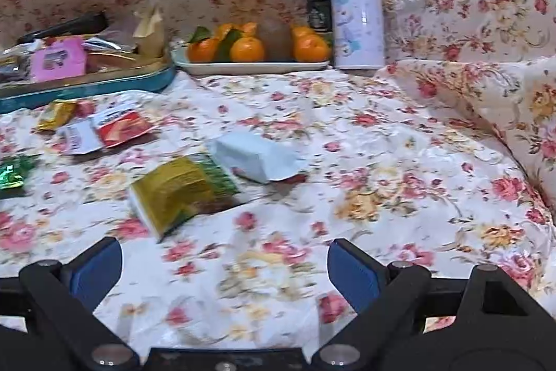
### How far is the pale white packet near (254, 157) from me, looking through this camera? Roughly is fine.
The pale white packet near (254, 157) is at a depth of 0.26 m.

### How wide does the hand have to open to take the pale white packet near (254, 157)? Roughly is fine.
The pale white packet near (254, 157) measures 0.03 m across.

